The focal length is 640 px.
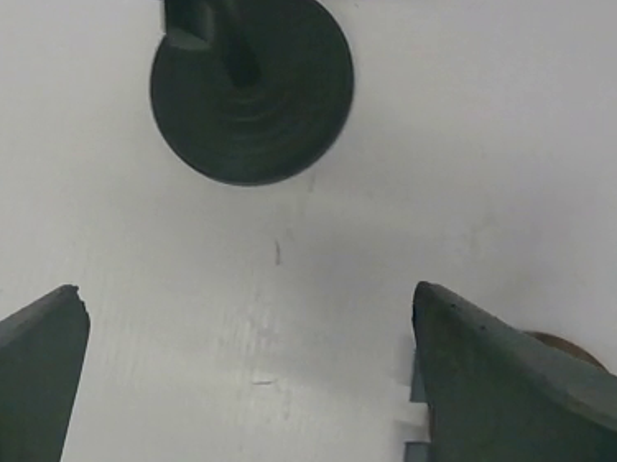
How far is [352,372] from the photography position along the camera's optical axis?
1.095 feet

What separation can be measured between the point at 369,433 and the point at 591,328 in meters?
0.121

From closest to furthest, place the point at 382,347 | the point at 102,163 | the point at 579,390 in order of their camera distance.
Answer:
1. the point at 579,390
2. the point at 382,347
3. the point at 102,163

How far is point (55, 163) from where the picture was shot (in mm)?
360

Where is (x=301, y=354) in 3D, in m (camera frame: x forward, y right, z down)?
(0.337, -0.004, 0.064)

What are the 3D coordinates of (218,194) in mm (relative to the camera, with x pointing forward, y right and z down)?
(350, -50, -20)

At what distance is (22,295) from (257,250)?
0.454 feet

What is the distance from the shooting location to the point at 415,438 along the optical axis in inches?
12.88

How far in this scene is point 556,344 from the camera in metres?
0.325

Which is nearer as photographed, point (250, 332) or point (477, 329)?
point (477, 329)

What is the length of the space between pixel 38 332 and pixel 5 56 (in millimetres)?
315

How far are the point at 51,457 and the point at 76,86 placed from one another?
288 mm

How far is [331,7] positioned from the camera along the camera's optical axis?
1.166ft

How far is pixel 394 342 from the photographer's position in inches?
13.13

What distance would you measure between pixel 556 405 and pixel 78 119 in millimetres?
335

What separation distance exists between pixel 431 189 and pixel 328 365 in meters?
0.106

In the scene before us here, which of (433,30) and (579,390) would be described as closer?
(579,390)

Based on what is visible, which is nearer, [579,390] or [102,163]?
[579,390]

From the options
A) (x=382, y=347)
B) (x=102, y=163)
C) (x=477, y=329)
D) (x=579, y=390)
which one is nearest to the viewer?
(x=579, y=390)

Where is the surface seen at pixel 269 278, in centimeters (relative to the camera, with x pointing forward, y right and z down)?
(34.3, -2.2, 2.5)

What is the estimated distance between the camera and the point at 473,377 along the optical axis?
113 mm

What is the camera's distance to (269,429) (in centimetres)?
33.4

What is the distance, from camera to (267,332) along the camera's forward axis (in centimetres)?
34.0
